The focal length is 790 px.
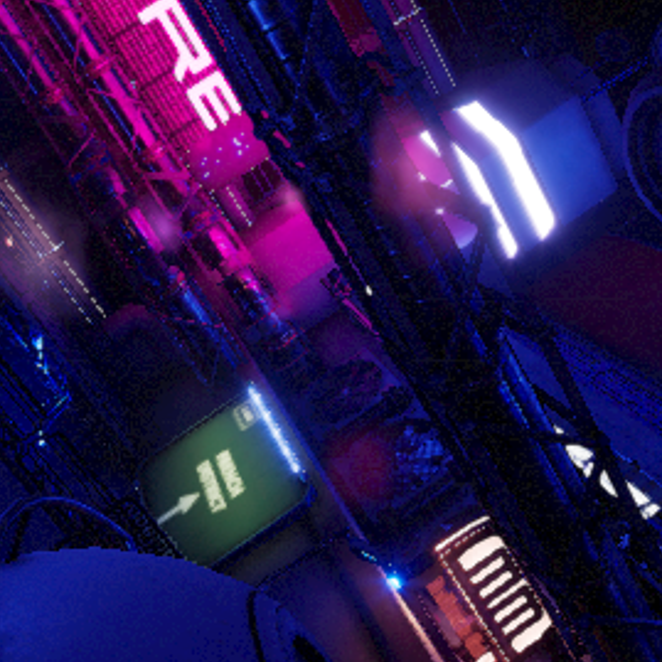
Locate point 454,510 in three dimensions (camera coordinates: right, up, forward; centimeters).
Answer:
(356, -526, 2594)

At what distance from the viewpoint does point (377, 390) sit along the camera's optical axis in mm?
33020

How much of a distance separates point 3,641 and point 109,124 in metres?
34.0

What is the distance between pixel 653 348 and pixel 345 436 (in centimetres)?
1517

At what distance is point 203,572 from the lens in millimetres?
7876

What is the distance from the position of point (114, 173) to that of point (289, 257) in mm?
10921

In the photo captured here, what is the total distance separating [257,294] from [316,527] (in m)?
12.1

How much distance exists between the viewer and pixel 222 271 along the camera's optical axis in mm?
33936

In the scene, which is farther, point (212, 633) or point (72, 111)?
point (72, 111)

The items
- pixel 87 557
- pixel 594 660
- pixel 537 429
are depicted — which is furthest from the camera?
pixel 594 660

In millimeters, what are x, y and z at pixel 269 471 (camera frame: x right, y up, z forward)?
(-2212, -4444, 27012)

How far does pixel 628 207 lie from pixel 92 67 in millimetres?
33456

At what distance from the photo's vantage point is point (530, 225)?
4312 centimetres

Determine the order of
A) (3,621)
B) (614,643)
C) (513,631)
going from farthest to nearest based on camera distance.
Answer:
(513,631) → (614,643) → (3,621)

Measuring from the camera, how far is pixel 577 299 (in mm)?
42756

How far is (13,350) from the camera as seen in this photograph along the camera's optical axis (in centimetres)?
3146

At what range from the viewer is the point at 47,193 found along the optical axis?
131 ft

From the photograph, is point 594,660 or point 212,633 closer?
point 212,633

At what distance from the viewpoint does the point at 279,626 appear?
742 cm

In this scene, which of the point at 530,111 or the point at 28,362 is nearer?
the point at 28,362

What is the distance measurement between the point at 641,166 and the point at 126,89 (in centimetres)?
2334

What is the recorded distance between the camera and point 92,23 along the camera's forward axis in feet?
123

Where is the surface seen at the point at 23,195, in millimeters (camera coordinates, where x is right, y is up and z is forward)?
(-15945, 7013, 38424)
